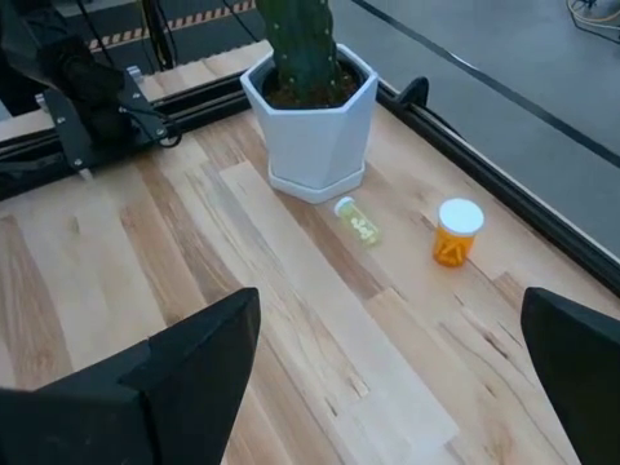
Question: What distance is pixel (385, 265) from the camera at?
Answer: 18.0 inches

Question: how far the yellow-green vial seen at (358, 221) from the orange bottle seen at (455, 233)
Answer: 5.0 inches

Question: Estimate the camera's range to the orange bottle seen at (455, 233).
Answer: 15.8 inches

Question: How far off is pixel (44, 268) from pixel (466, 354)?
Answer: 18.1 inches

